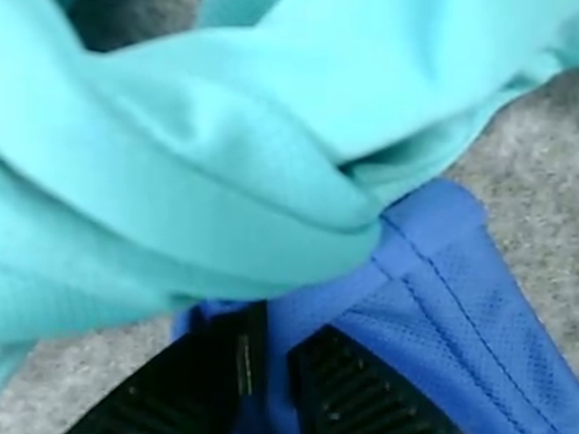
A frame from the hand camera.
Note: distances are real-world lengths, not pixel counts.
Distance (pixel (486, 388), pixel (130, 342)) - 7 centimetres
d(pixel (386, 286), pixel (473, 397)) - 3 centimetres
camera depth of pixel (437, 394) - 12 centimetres
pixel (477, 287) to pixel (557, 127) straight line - 3 centimetres
